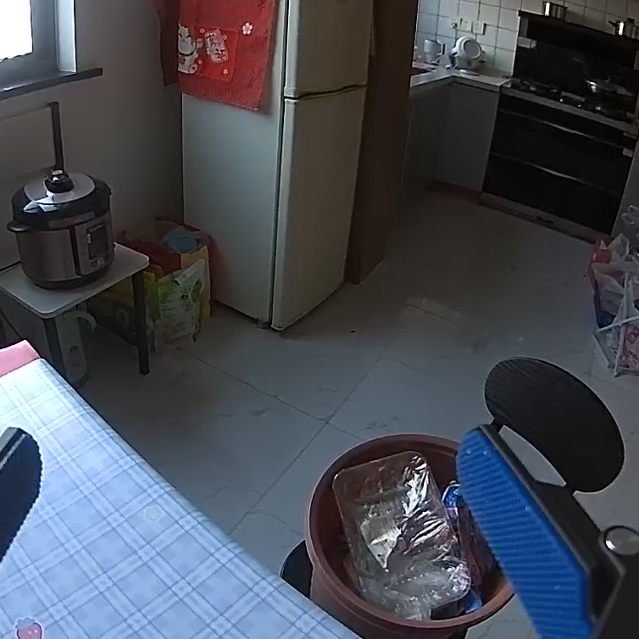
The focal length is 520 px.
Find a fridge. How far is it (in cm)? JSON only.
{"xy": [272, 174], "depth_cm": 163.2}
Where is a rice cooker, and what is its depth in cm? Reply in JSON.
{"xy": [60, 212], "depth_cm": 123.1}
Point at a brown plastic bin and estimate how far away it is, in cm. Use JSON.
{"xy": [399, 636], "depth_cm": 42.4}
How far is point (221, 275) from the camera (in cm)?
197.4
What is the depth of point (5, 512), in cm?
8.1
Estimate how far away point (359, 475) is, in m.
0.57
